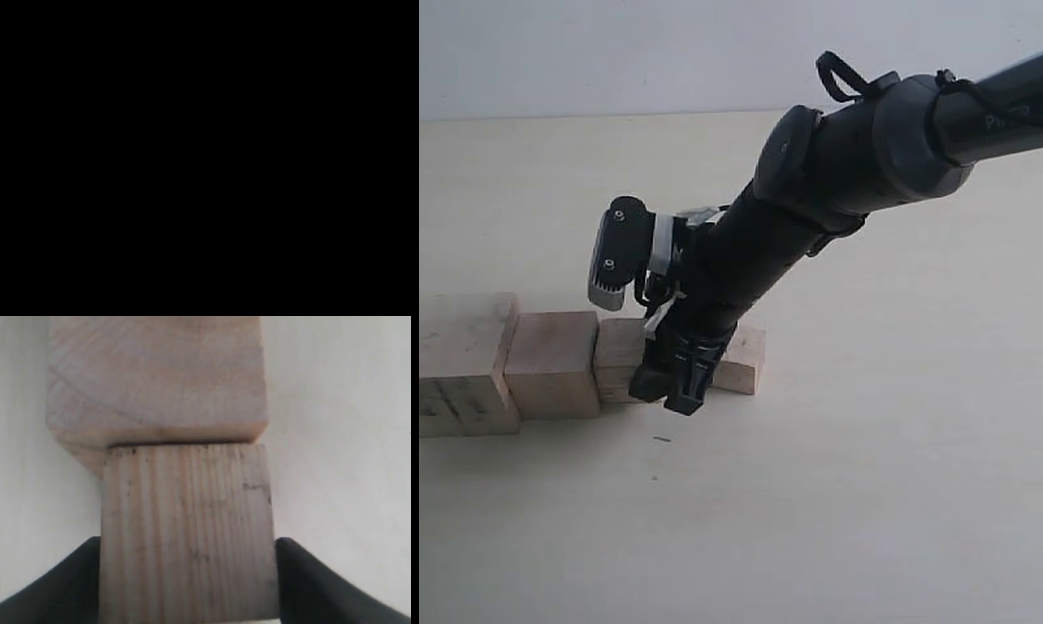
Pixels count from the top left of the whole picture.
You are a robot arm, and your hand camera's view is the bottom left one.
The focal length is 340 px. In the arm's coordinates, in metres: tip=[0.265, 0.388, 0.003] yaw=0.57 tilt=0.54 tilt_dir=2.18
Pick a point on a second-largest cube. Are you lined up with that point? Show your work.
Second-largest cube: at (157, 378)
Where the gripper would land: (188, 557)
Offset right in the picture ≈ -0.009 m
Offset up in the picture ≈ 0.049 m
Picture right, in the arm's axes = (cos(yaw), sin(yaw)) = (cos(0.57), sin(0.57)) = (0.842, 0.540)
Picture up, in the arm's axes = (-sin(yaw), cos(yaw)) = (-0.540, 0.842)
Move = offset right · picture right + offset up · picture up = -0.009 · (0.842, 0.540) + 0.049 · (-0.540, 0.842) = (-0.034, 0.036) m
Goal = tip + move = (0.265, 0.388) + (-0.034, 0.036) = (0.231, 0.424) m
Length of the move = √((-0.034)² + 0.036²) = 0.050 m
Lined up (within 0.02 m)? 0.050 ≥ 0.02, so no
